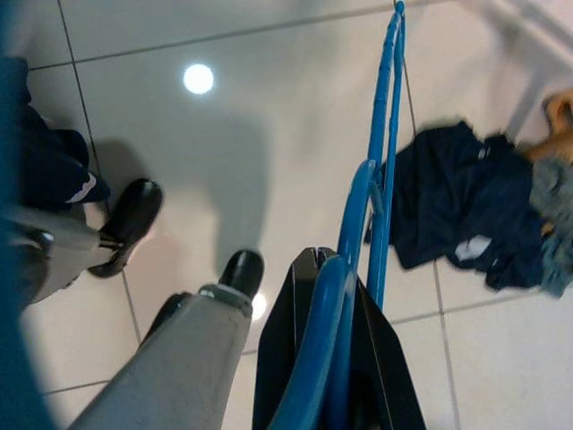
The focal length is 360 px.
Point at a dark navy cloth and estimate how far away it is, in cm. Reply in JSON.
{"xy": [462, 187], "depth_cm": 60.9}
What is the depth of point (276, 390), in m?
0.065
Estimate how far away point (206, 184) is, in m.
0.673
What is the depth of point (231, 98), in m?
0.664
